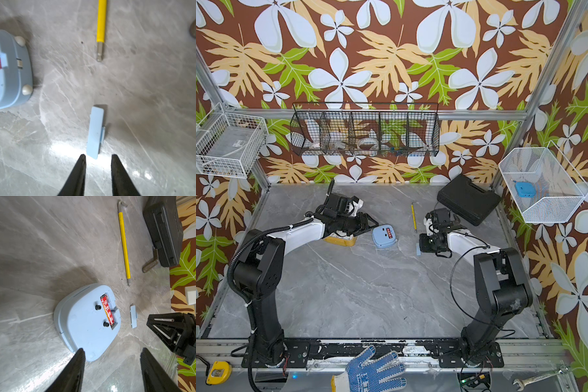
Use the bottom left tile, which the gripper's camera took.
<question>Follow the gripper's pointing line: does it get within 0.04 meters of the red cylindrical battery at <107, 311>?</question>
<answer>Yes</answer>
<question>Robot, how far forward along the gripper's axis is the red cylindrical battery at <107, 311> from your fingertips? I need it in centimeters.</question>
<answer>About 8.0 centimeters</answer>
